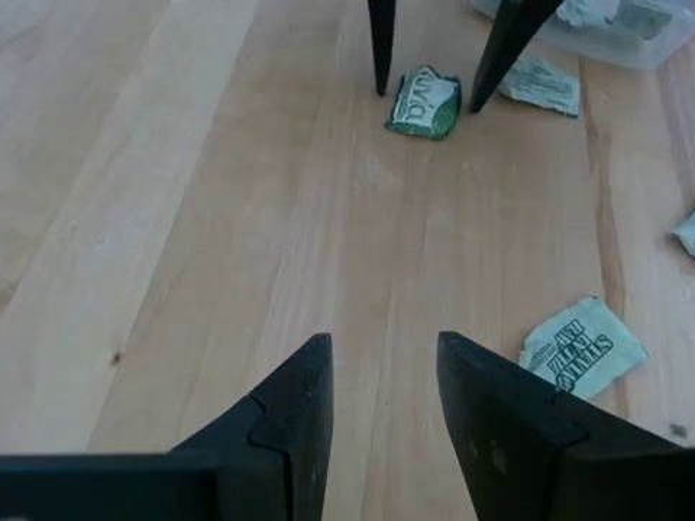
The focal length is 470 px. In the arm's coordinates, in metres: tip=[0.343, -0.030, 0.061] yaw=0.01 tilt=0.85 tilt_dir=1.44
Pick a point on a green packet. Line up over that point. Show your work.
Green packet: pixel (426, 110)
Spot straight below the gripper: (339, 406)
Gap right in the image ~ 0.040 m
Gap up in the image ~ 0.139 m
Image right, in the arm's axes = (cos(yaw), sin(yaw)) = (cos(0.01), sin(0.01)) = (1.000, 0.010)
Image up, in the arm's axes = (-sin(yaw), cos(yaw)) = (-0.010, 1.000)
Move = gap right * image right + gap up * image up = 0.040 * (1.000, 0.010) + 0.139 * (-0.010, 1.000) = (0.039, 0.139) m
Goal = tip + move = (0.343, -0.030) + (0.039, 0.139) = (0.382, 0.109) m
Length of the move = sqrt(0.039**2 + 0.139**2) = 0.144 m
Lined up before moving (within 0.02 m)? 0.144 >= 0.02, so no
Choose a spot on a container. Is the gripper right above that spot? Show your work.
Container: pixel (626, 34)
Spot straight below the gripper: (339, 406)
Gap right in the image ~ 0.164 m
Gap up in the image ~ 0.208 m
Image right, in the arm's axes = (cos(yaw), sin(yaw)) = (cos(0.01), sin(0.01)) = (1.000, 0.010)
Image up, in the arm's axes = (-sin(yaw), cos(yaw)) = (-0.010, 1.000)
Move = gap right * image right + gap up * image up = 0.164 * (1.000, 0.010) + 0.208 * (-0.010, 1.000) = (0.162, 0.210) m
Goal = tip + move = (0.343, -0.030) + (0.162, 0.210) = (0.505, 0.180) m
Length of the move = sqrt(0.162**2 + 0.210**2) = 0.265 m
Lined up (within 0.02 m)? 0.265 >= 0.02, so no
